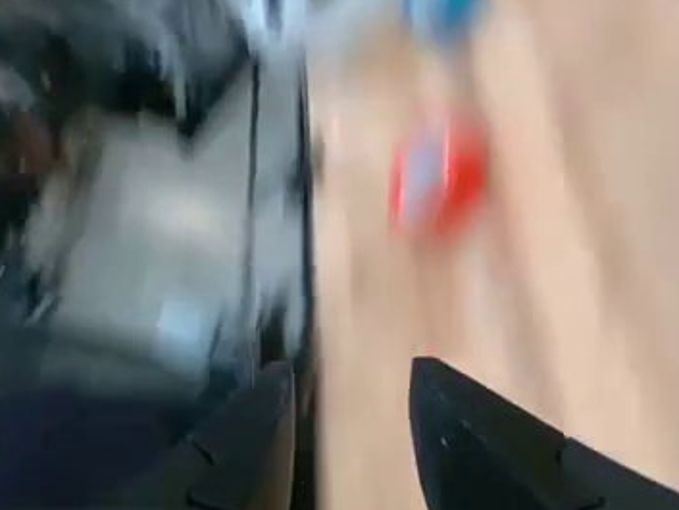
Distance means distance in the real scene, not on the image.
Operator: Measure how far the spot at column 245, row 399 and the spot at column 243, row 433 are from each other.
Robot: 1.3 cm
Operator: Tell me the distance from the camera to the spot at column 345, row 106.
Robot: 56.0 cm
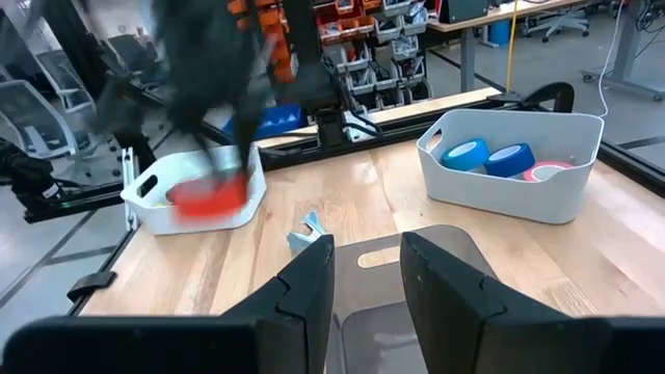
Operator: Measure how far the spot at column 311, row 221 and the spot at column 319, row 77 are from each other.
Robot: 25.1 cm
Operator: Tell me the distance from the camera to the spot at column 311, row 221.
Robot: 44.7 cm
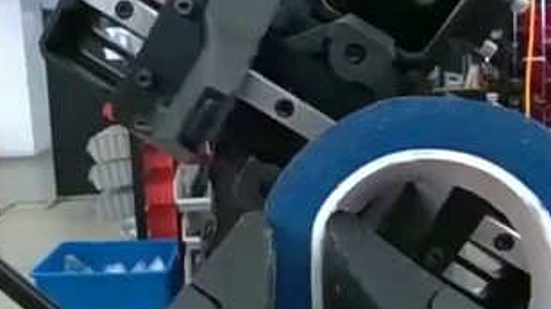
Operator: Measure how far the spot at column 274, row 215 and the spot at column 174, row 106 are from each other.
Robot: 8.8 cm
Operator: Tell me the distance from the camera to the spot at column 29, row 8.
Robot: 494.8 cm
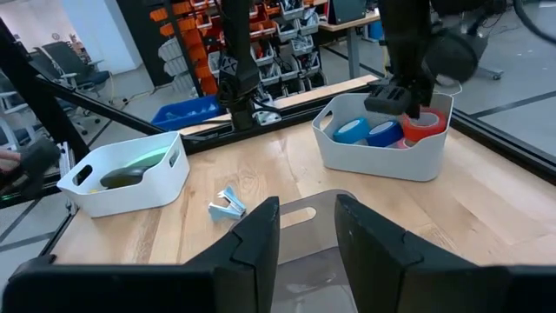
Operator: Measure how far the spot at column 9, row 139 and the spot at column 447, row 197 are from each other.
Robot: 358.6 cm
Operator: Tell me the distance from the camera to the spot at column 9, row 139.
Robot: 262.7 cm
